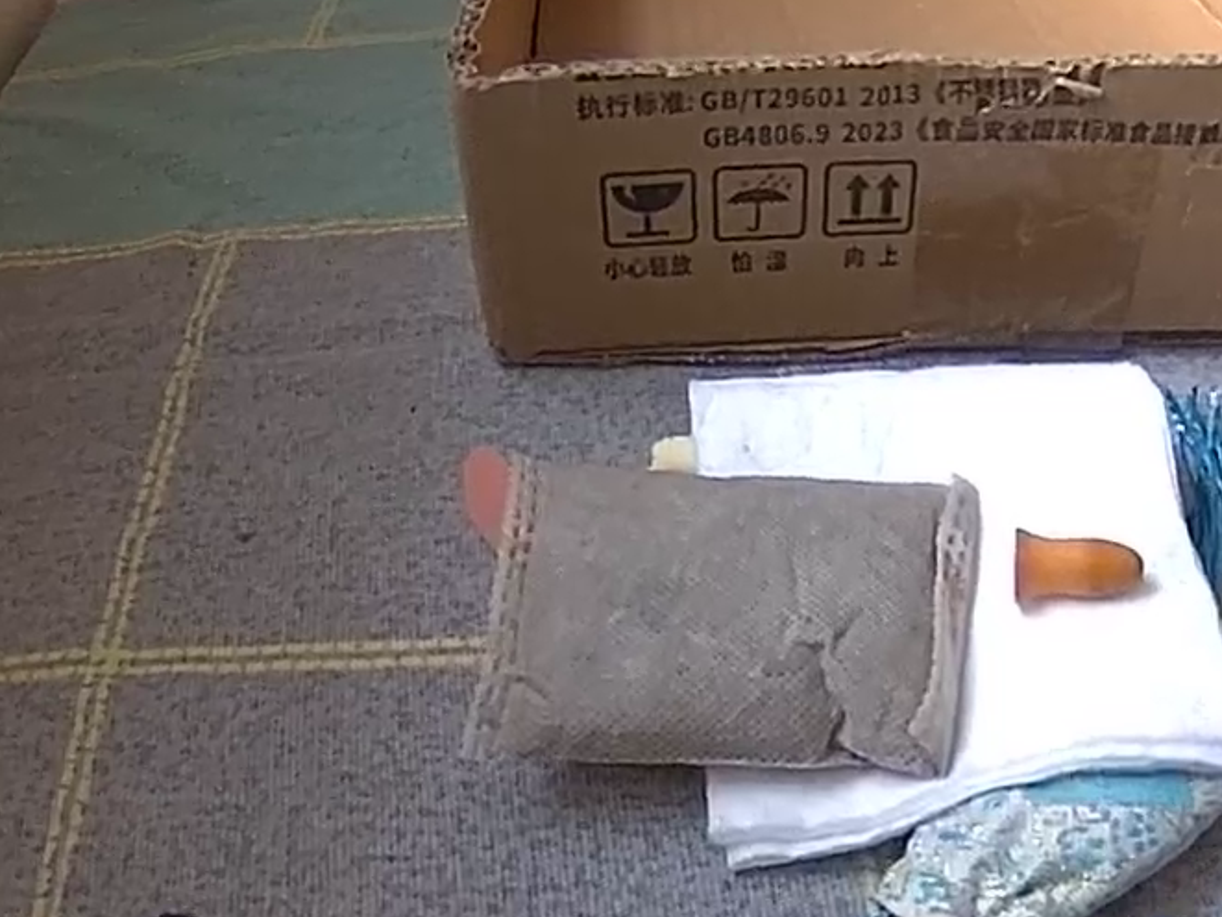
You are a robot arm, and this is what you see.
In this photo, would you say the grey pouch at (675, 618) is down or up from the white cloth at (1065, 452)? Down
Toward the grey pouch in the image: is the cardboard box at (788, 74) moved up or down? Down
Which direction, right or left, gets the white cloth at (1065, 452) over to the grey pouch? Left
